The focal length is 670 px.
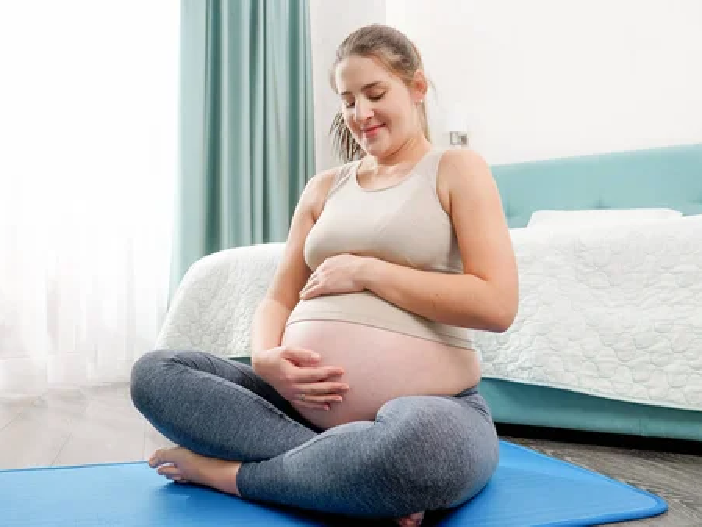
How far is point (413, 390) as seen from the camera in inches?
40.3

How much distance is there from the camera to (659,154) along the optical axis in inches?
113

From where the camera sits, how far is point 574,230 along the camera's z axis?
1732 mm

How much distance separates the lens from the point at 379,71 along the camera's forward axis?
45.0 inches

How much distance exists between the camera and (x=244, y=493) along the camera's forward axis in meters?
1.06

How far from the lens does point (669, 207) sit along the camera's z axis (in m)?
2.81

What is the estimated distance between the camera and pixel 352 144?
12.4ft

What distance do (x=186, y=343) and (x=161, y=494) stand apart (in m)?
1.14

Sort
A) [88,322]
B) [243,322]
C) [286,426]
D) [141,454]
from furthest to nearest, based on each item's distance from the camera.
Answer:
[88,322] → [243,322] → [141,454] → [286,426]

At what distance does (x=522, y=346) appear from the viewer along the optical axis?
169 centimetres

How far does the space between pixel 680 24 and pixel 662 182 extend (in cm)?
69

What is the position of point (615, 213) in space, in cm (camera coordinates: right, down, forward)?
(107, -20, 275)

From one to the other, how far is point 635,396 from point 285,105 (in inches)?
107

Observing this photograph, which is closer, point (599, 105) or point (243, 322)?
point (243, 322)

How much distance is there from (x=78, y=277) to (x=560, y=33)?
2479mm

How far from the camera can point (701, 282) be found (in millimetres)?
1539

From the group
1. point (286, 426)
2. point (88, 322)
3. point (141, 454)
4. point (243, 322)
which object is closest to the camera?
point (286, 426)

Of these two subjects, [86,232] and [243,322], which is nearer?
[243,322]

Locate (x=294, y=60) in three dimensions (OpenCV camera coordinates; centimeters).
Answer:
(-33, -117, 386)

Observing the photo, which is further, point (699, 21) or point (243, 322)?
point (699, 21)

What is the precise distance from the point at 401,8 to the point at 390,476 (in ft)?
11.4

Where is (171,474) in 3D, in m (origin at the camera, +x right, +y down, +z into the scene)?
(-0.32, 0.37, 1.17)

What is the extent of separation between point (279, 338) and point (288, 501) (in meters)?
0.31
